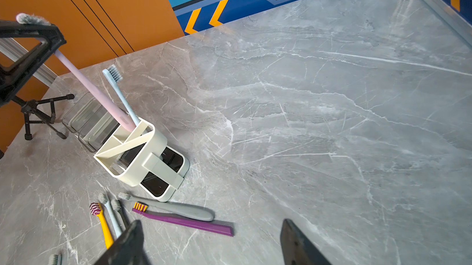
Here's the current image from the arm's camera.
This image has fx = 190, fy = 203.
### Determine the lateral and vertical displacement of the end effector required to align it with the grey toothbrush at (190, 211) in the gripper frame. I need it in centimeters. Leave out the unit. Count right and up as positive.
[-3.6, -16.7]

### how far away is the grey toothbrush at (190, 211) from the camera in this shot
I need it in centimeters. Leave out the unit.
30.2

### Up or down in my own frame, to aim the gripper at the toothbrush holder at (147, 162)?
down

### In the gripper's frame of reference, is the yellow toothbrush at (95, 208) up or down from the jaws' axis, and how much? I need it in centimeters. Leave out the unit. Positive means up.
-20.3

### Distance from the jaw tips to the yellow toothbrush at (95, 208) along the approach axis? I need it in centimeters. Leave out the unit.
18.4

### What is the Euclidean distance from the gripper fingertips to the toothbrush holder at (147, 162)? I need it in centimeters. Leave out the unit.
18.9

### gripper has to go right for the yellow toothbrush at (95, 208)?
no

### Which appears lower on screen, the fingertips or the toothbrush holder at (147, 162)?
the fingertips

